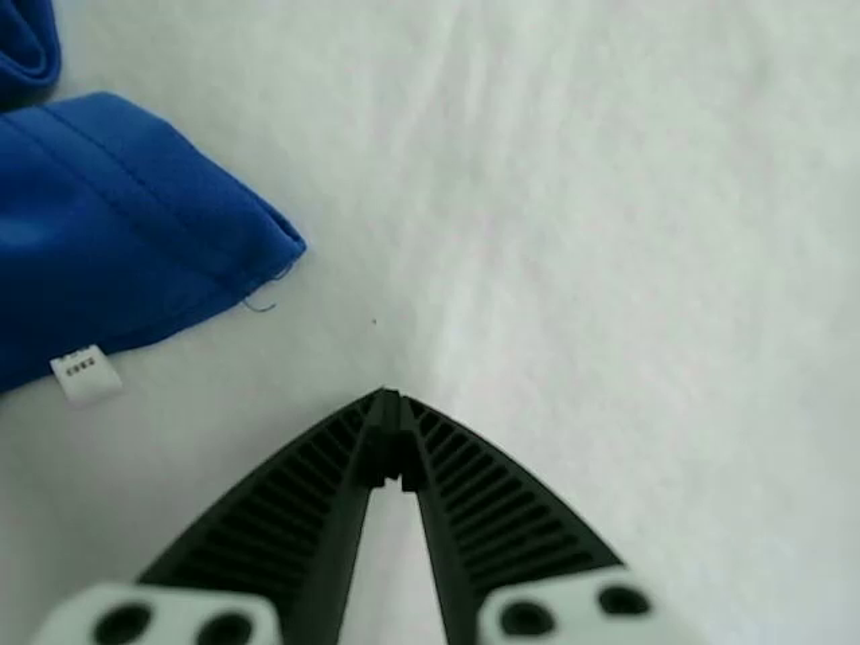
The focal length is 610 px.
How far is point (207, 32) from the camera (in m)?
0.13
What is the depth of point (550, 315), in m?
0.13
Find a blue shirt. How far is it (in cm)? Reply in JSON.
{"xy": [121, 229], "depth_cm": 10.8}
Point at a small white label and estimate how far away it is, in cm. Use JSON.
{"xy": [83, 375], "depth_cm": 14.1}
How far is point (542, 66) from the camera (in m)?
0.12
